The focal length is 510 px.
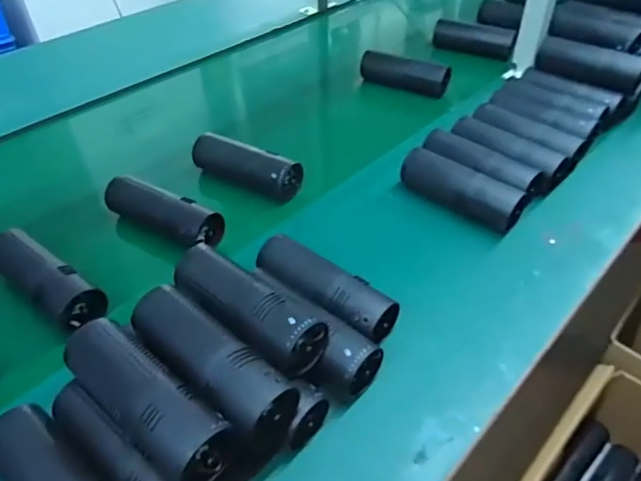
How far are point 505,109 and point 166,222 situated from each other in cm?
53.9

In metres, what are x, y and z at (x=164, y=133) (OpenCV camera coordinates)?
(-0.643, -0.441, 2.114)

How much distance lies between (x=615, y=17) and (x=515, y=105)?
313 millimetres

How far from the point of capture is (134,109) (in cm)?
199.7

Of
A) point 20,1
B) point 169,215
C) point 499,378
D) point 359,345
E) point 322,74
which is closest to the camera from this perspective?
point 359,345

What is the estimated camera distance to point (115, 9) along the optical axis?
186.8cm

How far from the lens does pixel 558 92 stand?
2.725ft

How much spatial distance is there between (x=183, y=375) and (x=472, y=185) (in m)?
0.427

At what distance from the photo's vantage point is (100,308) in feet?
1.853

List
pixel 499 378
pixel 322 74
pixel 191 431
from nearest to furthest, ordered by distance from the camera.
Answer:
pixel 191 431 < pixel 499 378 < pixel 322 74

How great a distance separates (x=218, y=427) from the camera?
14.75 inches

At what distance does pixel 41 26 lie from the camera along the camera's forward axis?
1.812 metres

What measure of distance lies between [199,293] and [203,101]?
1.910 metres

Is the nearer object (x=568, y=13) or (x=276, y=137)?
(x=568, y=13)

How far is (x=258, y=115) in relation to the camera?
2.298 metres

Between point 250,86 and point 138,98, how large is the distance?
1.637 ft

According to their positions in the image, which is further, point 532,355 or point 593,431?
point 593,431

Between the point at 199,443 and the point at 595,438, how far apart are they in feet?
2.879

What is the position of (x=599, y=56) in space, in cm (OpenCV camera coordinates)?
(43.5, -28.8, 80.3)

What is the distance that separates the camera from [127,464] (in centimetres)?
40.1

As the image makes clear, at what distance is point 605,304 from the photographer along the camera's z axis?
1.096 metres

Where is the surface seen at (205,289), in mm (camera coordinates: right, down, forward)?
(-109, 46, 489)

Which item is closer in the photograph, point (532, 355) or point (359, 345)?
point (359, 345)
